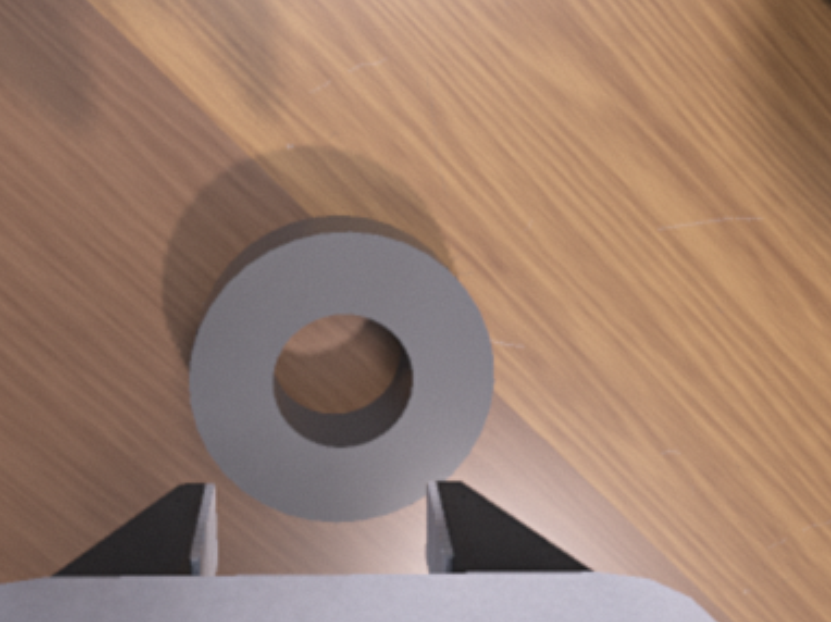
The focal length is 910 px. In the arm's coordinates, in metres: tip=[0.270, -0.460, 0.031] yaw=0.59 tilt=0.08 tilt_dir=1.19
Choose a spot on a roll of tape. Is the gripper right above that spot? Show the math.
Roll of tape: at (375, 436)
Going straight down, the gripper lands at: (299, 361)
Offset right in the picture ≈ 0.016 m
Offset up in the picture ≈ -0.012 m
Picture right, in the arm's axes = (cos(yaw), sin(yaw)) = (cos(0.59), sin(0.59)) = (0.831, 0.556)
Picture up, in the arm's axes = (-sin(yaw), cos(yaw)) = (-0.556, 0.831)
Move = offset right × picture right + offset up × picture up = 0.016 × (0.831, 0.556) + (-0.012) × (-0.556, 0.831) = (0.020, -0.001) m
Target = tip + move = (0.270, -0.460) + (0.020, -0.001) = (0.290, -0.461) m
Distance to move = √(0.020² + (-0.001)²) = 0.02002 m
Lined up (within 0.02 m)? 0.02002 ≥ 0.02, so no
